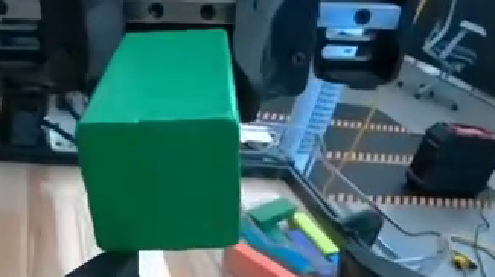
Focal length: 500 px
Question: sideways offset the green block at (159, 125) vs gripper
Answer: 1.8 centimetres to the left to line up with the green block at (159, 125).

